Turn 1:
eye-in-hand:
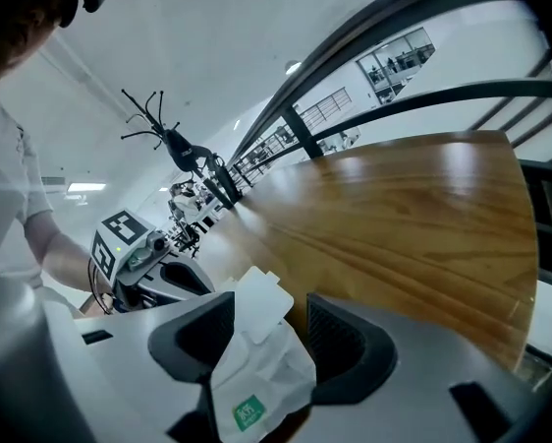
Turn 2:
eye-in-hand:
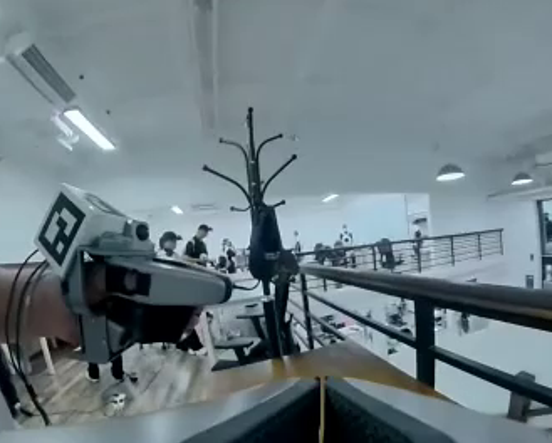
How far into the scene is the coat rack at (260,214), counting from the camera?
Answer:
994 mm
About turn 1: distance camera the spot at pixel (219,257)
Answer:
425 mm
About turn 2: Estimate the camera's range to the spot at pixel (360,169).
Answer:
4924 mm
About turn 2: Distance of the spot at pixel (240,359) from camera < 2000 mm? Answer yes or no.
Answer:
Yes
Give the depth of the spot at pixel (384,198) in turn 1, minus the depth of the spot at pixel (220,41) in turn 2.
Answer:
-2567 mm
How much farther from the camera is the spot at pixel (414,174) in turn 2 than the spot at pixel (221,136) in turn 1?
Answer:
787 mm
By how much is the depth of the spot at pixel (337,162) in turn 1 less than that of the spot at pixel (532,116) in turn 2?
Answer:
3071 mm
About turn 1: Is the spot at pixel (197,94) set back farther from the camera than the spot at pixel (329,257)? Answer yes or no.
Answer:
Yes
